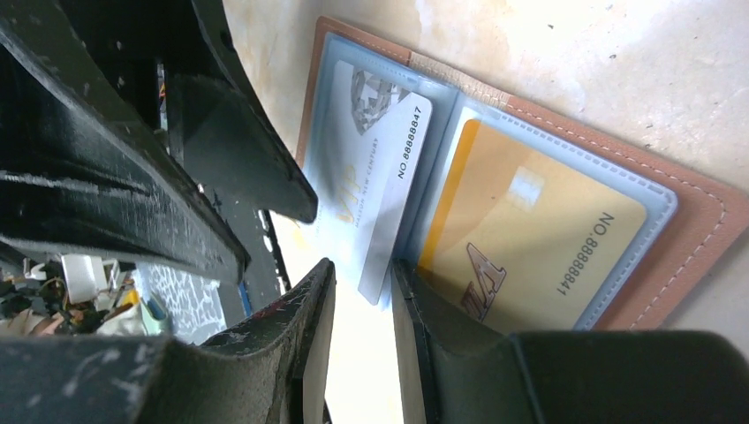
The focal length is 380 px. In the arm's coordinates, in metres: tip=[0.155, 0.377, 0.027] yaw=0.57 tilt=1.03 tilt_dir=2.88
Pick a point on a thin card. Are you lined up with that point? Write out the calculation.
Thin card: pixel (534, 229)
Spot straight below the gripper: (379, 263)
Offset right in the image: about 0.063 m
Offset up in the image: about 0.025 m
Image right, in the arm's axes = (cos(yaw), sin(yaw)) = (cos(0.57), sin(0.57)) = (0.842, 0.540)
Image up, in the arm's axes = (-sin(yaw), cos(yaw)) = (-0.540, 0.842)
Move = offset right * image right + offset up * image up = 0.063 * (0.842, 0.540) + 0.025 * (-0.540, 0.842) = (0.040, 0.055) m
New position = tip + move = (0.155, 0.377) + (0.040, 0.055) = (0.195, 0.432) m
Length of the move = sqrt(0.040^2 + 0.055^2) = 0.068 m
Lined up (within 0.02 m)? 0.068 >= 0.02, so no
